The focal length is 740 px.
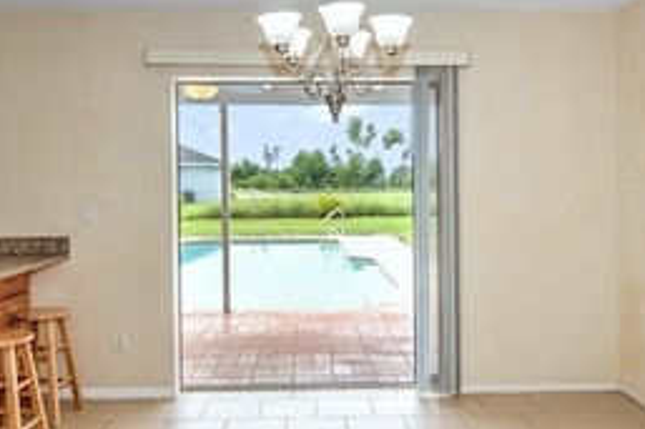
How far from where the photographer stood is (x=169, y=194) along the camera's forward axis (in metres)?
4.73

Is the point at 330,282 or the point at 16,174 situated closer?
the point at 16,174

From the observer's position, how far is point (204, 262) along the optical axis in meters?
8.72

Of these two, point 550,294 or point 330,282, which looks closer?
point 550,294

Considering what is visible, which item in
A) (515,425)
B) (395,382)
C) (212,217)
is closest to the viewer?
(515,425)

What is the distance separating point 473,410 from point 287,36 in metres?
2.62

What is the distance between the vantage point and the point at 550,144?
4710 mm

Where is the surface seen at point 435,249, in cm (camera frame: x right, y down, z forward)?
(74, 22, 475)

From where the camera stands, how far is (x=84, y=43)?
471 cm

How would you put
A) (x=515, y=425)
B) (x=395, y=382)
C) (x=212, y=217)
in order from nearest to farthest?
(x=515, y=425) < (x=395, y=382) < (x=212, y=217)

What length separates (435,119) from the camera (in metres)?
4.70

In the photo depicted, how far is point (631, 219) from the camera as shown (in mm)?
4520

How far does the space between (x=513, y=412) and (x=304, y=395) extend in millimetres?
1295

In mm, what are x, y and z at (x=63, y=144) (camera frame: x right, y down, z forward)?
(-1602, -442, 4733)

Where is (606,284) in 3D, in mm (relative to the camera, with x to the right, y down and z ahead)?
(1853, 454, 4740)

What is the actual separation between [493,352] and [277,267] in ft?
16.0

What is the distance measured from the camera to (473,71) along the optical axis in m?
4.68

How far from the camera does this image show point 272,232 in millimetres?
9304

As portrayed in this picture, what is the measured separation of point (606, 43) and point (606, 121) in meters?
0.50

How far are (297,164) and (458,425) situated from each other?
5091 mm

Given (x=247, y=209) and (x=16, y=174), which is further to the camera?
(x=247, y=209)

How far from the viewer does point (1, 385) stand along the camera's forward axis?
145 inches

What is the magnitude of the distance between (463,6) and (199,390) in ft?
9.73
